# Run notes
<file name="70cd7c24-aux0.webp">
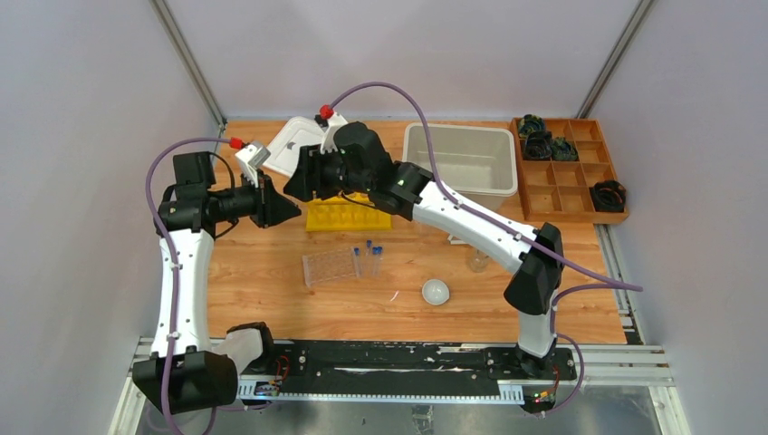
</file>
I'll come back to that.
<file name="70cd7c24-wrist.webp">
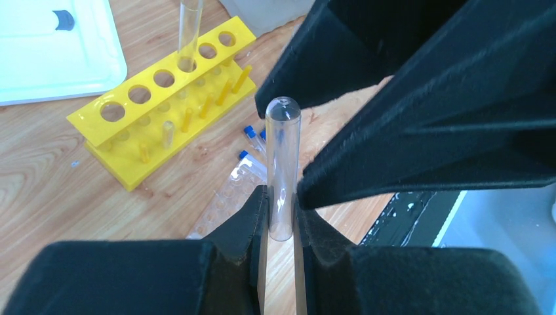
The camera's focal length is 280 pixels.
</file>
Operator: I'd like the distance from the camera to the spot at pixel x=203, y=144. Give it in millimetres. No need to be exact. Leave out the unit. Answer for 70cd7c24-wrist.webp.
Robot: 400
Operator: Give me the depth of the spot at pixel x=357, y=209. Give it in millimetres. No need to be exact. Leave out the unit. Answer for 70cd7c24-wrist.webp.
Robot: 477
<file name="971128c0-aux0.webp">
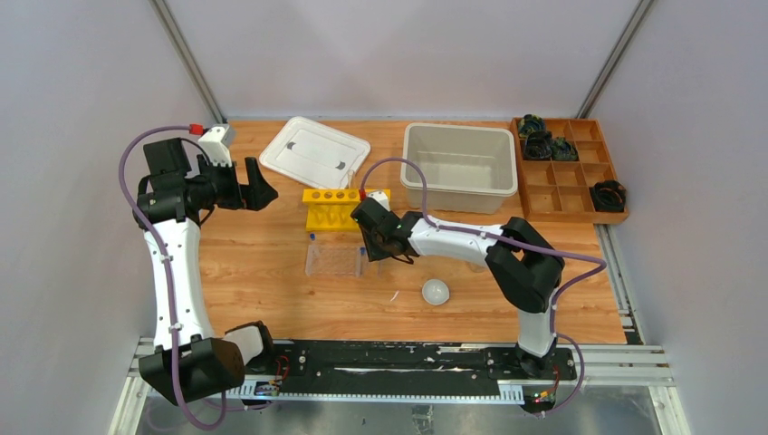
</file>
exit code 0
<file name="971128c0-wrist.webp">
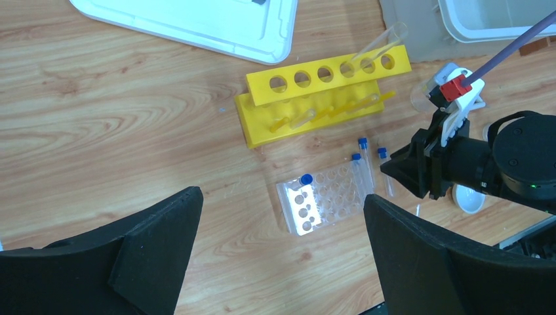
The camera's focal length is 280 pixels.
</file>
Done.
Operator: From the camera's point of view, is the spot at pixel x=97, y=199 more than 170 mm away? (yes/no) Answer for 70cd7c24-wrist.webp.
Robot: Yes
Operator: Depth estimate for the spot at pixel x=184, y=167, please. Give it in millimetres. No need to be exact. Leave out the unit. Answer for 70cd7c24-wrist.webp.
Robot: 383
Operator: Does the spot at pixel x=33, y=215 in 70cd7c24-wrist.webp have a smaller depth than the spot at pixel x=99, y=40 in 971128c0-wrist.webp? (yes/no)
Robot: Yes
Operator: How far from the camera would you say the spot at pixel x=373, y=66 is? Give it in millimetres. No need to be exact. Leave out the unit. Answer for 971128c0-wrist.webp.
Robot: 377
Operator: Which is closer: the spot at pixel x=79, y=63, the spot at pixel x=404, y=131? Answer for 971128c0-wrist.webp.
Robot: spot at pixel x=79, y=63
